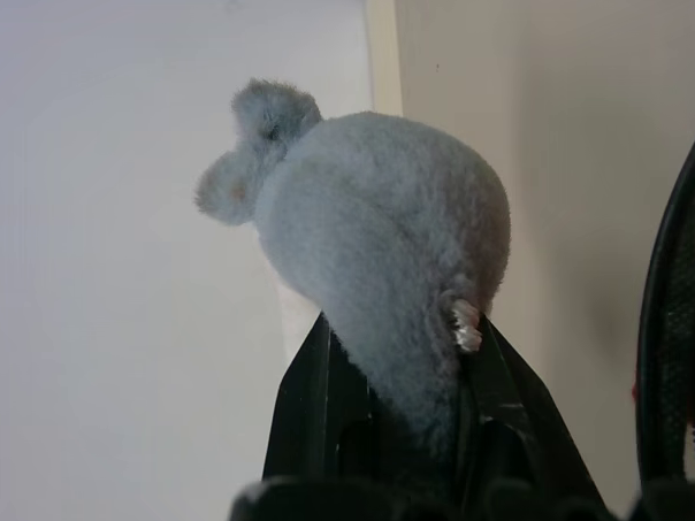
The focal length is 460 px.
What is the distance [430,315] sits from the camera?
0.068 metres

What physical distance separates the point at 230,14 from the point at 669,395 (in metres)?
0.562

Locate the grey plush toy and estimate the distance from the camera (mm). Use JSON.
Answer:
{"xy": [373, 230], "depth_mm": 70}

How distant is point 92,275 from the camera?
1.720ft

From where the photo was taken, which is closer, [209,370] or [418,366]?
[418,366]

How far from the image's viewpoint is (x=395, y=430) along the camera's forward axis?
64 millimetres

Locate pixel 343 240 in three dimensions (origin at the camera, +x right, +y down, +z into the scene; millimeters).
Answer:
(-1, -3, 70)

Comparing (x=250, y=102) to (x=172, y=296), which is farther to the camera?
(x=172, y=296)

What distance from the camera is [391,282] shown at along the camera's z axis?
2.66 inches

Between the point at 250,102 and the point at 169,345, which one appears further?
the point at 169,345

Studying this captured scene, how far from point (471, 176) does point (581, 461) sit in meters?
0.046

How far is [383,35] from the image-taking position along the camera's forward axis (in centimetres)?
44.3

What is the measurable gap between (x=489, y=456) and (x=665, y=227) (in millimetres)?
75

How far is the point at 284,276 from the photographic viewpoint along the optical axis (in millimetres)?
76

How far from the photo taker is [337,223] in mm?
71

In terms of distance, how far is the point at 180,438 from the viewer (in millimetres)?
546

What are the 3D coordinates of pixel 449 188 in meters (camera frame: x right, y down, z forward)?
(0.016, -0.012, 0.072)
